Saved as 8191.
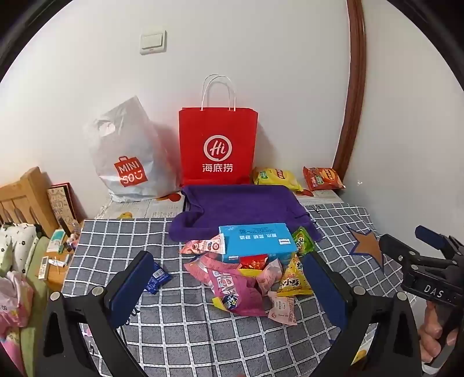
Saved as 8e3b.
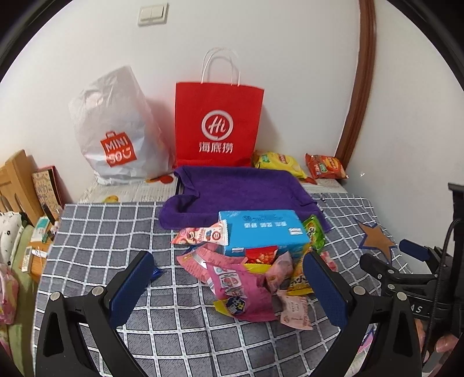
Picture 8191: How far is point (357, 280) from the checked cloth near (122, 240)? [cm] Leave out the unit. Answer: 57.6
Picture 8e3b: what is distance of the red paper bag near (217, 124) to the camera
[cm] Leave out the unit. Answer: 44.5
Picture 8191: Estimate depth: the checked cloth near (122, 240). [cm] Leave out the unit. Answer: 38.4
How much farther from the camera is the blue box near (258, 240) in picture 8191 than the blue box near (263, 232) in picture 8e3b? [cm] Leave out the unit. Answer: 5.9
